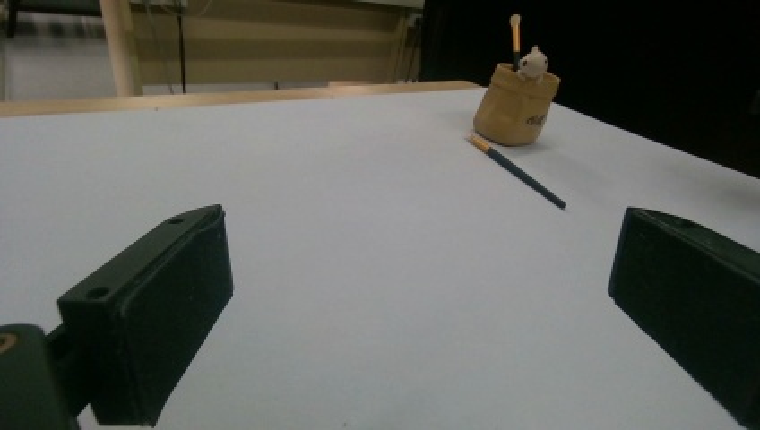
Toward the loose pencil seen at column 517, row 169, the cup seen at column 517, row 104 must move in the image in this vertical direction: down.
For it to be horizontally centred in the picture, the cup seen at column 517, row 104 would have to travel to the left.
